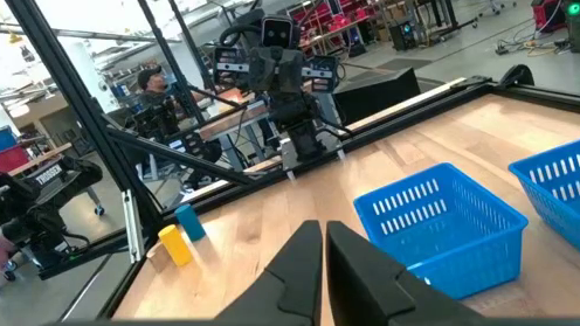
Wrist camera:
Prompt: Estimate how far from the lens the point at (408, 251) is.
Response: 39.5 centimetres

Prompt: In this picture, how far from the camera is the point at (512, 101)?
Response: 67.5 centimetres

Prompt: The point at (130, 15) or the point at (124, 188): which one is nearer the camera?
Response: the point at (124, 188)

Prompt: i need the depth for the point at (193, 138)
Response: 218.1 centimetres

Prompt: How far is the point at (391, 154) from me, looking through this camera?
Response: 67.7 centimetres

Prompt: Find the depth of the point at (539, 46).
Response: 337.9 centimetres

Prompt: Please compute the straight-line distance between the point at (391, 154) and the point at (124, 188).
Response: 53.2 centimetres

Prompt: Now find how far the point at (512, 101) is from the point at (193, 138).
Response: 178.0 centimetres

